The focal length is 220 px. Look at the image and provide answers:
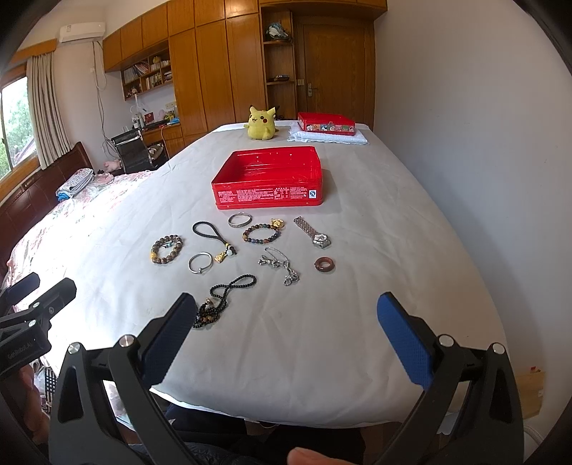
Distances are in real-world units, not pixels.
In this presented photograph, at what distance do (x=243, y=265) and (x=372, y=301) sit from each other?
21.1 centimetres

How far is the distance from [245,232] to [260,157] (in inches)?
12.58

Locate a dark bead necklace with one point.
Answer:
[222,299]

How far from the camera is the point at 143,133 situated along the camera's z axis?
7.436 ft

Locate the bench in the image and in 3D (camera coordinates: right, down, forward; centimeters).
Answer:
(375, 172), at (27.4, -19.2, 62.2)

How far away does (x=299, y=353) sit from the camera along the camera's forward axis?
238 millimetres

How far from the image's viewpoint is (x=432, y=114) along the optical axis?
1101 mm

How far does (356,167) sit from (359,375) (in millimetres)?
595

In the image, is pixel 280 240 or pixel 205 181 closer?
pixel 280 240

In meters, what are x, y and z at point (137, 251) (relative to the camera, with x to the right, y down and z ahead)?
(-0.322, 0.037, 0.392)

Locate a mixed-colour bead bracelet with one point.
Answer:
(261, 231)

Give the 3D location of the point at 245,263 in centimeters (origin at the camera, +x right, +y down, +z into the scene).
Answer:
(-6.9, 4.8, 36.0)

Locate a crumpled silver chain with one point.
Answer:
(291,278)

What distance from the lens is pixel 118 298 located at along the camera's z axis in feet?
0.972

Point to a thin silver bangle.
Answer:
(200, 263)

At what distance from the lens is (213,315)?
27.8 centimetres

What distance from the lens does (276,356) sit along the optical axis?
0.777 ft

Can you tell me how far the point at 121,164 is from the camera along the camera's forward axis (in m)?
2.047

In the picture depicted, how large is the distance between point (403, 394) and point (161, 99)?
12.558 feet

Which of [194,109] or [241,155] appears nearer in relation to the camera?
[241,155]

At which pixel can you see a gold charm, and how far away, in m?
(213, 236), 0.412 m

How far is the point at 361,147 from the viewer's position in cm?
81.9

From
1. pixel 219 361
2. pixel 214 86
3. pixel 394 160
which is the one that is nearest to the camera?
pixel 219 361
